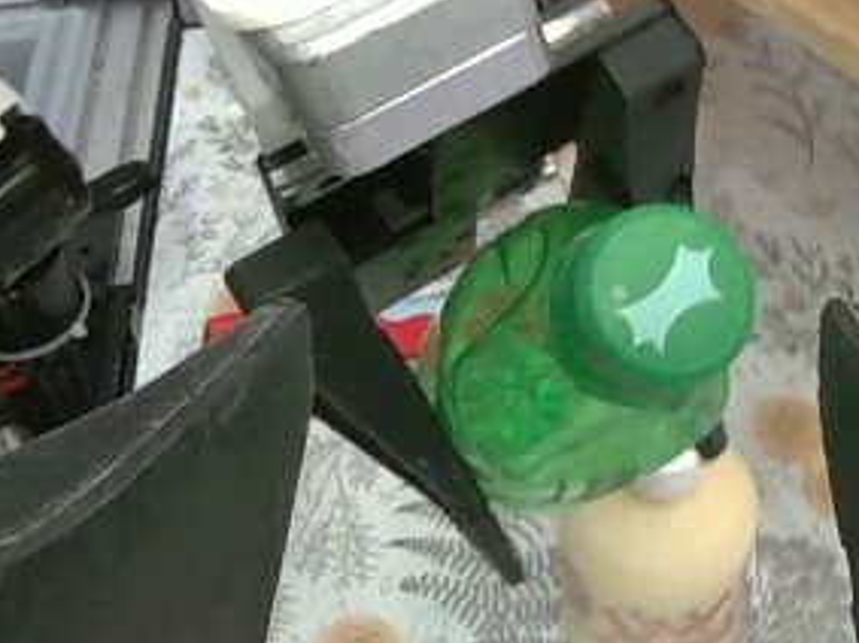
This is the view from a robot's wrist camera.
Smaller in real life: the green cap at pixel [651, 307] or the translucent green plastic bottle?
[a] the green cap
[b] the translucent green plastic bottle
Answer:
a
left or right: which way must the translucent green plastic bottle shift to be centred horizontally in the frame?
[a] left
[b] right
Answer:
a
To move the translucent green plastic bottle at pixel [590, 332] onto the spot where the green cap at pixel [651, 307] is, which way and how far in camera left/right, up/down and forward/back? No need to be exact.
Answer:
Right: 9 millimeters, up: 4 millimeters and back: 0 millimeters.
